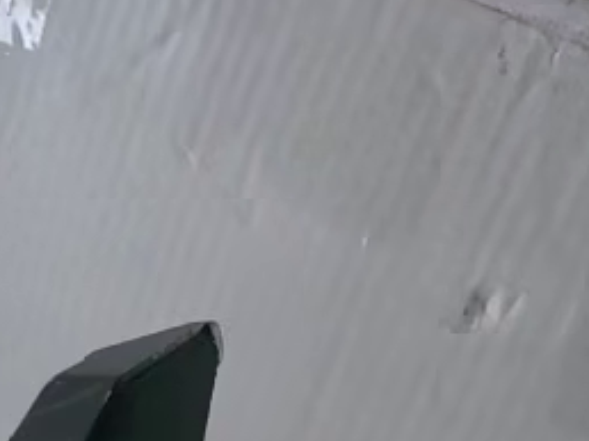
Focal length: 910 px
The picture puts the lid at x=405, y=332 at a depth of 15.7 centimetres.
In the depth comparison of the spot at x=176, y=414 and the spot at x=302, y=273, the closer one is the spot at x=176, y=414.
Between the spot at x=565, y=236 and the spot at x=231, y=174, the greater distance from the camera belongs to the spot at x=231, y=174.
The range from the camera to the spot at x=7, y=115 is 19.2 centimetres.
